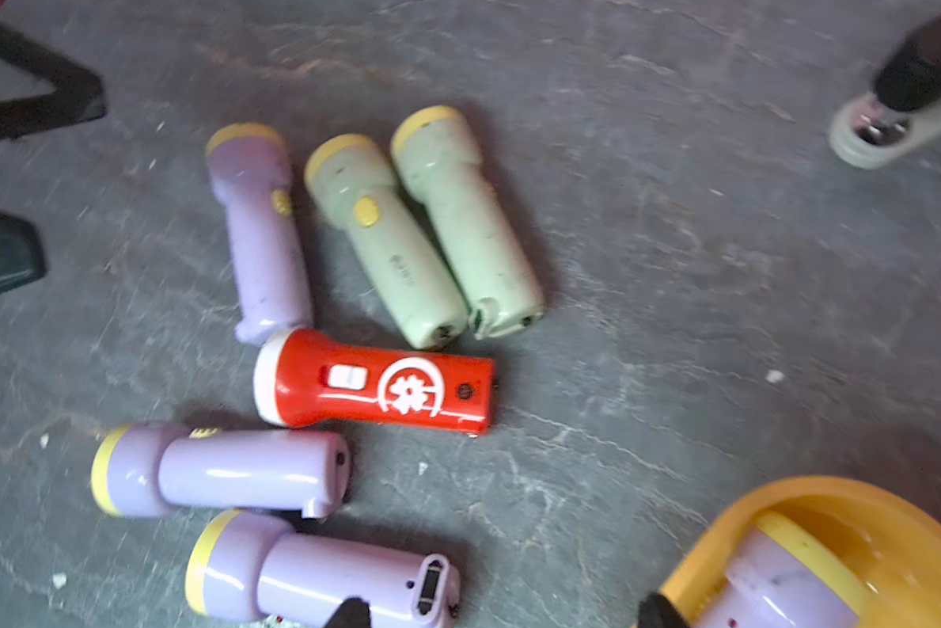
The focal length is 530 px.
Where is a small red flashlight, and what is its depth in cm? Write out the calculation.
Position in the image: (317, 378)
Edges: (254, 376), (492, 386)
Apparent size = √((492 - 254)² + (386 - 376)²) = 238 px
Real size ≈ 11.5 cm
Distance = focal length · real size / apparent size = 530 · 11.5 / 238 = 25.6 cm
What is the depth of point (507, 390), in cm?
28.3
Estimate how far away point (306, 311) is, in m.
0.296
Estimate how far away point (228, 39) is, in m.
0.396
